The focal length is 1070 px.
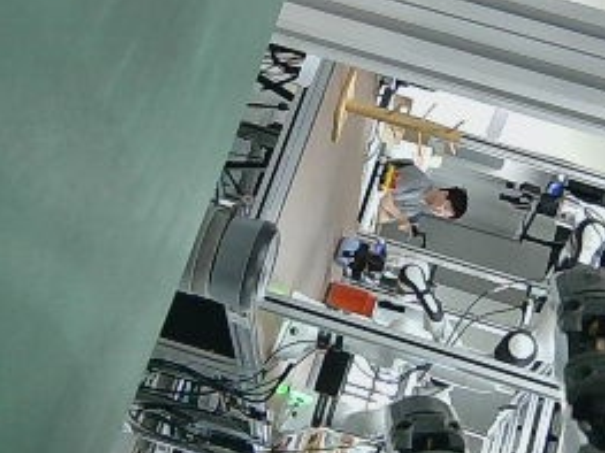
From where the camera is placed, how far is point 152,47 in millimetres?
219

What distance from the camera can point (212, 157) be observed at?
30.3cm

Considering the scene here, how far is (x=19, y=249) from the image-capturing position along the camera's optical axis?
0.582 feet

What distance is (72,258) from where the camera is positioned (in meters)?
0.206

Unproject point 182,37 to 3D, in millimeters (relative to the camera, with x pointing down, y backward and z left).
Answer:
(-42, -240, 26)

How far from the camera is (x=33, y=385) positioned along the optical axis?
0.681 ft

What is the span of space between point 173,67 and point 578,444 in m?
0.118

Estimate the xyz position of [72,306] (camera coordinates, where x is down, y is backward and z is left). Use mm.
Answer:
(16, -215, 46)

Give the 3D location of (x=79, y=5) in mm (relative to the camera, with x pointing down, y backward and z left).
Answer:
(-35, -172, 35)

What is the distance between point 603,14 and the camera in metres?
0.567

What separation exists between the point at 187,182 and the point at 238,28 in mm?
44

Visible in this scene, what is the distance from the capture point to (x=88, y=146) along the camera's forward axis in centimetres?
19.6

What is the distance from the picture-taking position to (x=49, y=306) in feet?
0.664

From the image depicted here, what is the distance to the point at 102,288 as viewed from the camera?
23.4 centimetres
